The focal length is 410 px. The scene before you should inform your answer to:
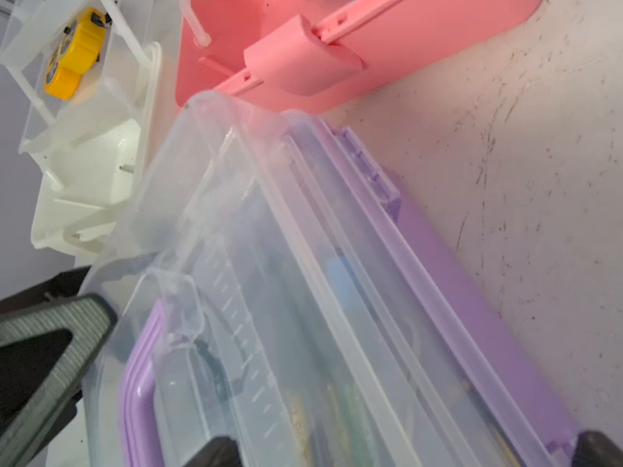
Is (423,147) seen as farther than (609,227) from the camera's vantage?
Yes

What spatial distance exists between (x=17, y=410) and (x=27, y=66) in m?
0.424

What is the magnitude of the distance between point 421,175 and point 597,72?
109 millimetres

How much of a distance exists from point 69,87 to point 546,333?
0.534m

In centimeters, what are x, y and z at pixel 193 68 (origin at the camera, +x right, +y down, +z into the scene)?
(-8.7, -12.1, 34.7)

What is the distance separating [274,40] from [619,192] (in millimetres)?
186

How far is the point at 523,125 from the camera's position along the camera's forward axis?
7.93 inches

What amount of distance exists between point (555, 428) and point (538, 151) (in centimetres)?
12.5

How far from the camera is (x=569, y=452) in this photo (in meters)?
0.151

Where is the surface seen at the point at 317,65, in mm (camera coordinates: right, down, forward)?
(5, -87, 231)

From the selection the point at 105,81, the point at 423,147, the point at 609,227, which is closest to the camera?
the point at 609,227

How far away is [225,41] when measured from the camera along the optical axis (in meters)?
0.367

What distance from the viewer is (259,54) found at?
0.235 meters

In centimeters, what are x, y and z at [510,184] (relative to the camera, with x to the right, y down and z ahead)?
(10.7, -2.5, 20.3)

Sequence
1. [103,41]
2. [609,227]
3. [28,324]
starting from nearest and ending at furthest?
[609,227], [28,324], [103,41]

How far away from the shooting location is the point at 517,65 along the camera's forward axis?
208 millimetres

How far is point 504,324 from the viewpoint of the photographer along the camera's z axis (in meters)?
0.194

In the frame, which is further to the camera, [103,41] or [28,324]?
[103,41]

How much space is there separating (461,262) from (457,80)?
10.4 centimetres

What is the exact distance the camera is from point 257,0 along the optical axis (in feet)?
1.278

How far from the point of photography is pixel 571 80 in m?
0.185

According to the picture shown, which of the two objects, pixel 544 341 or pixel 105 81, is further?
pixel 105 81

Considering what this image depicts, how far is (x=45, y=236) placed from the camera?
0.543 metres
